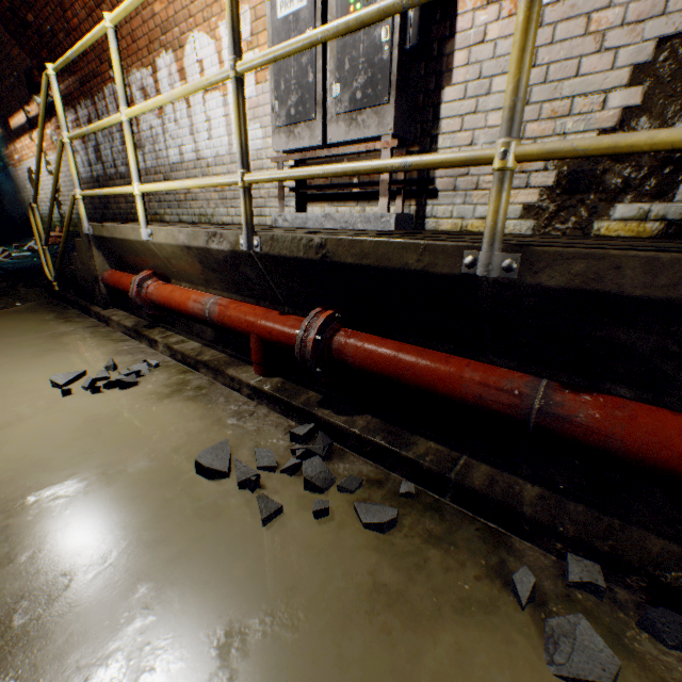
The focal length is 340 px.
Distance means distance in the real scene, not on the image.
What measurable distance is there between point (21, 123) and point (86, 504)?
10.9m

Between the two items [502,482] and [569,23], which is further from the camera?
[569,23]

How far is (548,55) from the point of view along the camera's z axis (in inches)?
76.2

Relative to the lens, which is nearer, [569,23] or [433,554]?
[433,554]

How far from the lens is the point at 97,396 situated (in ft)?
6.94

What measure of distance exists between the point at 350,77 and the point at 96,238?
2.75 metres

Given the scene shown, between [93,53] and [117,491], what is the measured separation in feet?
21.4

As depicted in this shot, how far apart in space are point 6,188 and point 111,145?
891cm

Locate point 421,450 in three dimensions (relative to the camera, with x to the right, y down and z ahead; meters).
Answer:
(0.35, 0.47, 1.47)

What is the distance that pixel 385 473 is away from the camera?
151 centimetres

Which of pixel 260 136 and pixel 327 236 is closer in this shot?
pixel 327 236

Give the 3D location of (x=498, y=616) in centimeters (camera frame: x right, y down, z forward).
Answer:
(45, 79, 97)

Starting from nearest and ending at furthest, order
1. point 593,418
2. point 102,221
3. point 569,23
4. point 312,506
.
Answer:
point 593,418, point 312,506, point 569,23, point 102,221

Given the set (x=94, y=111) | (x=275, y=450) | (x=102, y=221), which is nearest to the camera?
(x=275, y=450)

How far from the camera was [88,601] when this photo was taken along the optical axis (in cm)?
99

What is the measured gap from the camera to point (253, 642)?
904 mm

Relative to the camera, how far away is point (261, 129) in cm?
344

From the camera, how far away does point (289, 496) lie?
138 cm

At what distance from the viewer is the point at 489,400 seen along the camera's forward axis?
1231 millimetres

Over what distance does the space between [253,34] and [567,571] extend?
4.41 metres

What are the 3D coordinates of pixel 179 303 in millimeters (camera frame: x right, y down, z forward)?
(-1203, -282, 2541)

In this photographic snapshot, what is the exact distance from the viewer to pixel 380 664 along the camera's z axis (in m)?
0.86

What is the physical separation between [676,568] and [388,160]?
1543 mm
